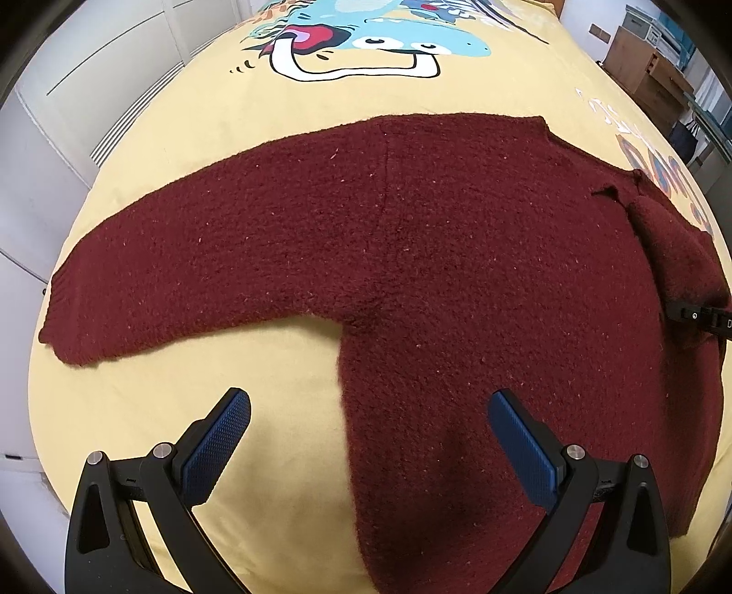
Is the point at (591,212) at a shallower depth than the point at (327,395)? no
How much distance lies between the point at (296,342) and the point at (135,280), point to point (centimetres)? roughly 16.0 cm
Compute the depth of the point at (135,280) in camera coordinates. Give it in centimetres. roughly 17.4 cm
In this image, which is closer: the point at (409,390) or the point at (305,191)? the point at (409,390)
